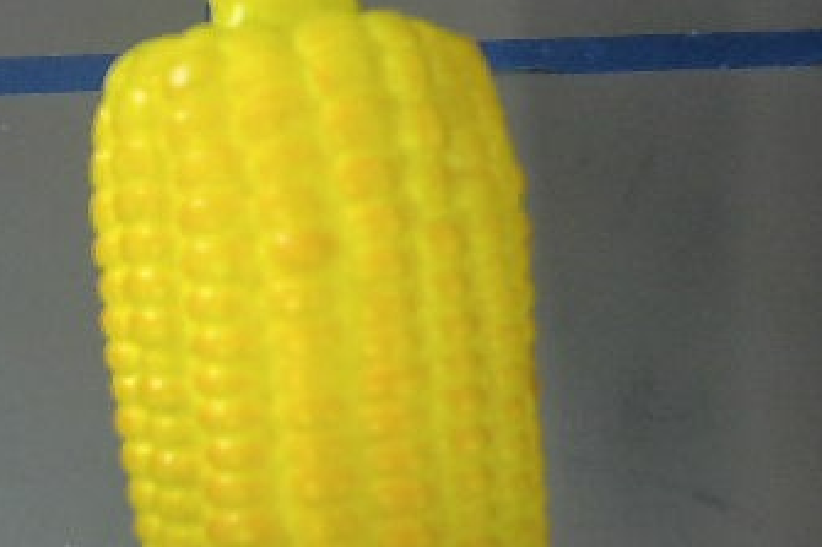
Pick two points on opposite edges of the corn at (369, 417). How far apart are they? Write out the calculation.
Actual size ≈ 4.7 cm
Opposite edges: (120, 436), (536, 405)
Size in the image = √((536 - 120)² + (436 - 405)²) = 417 px
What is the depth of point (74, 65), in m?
0.306
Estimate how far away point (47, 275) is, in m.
0.306
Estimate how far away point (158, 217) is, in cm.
12.1
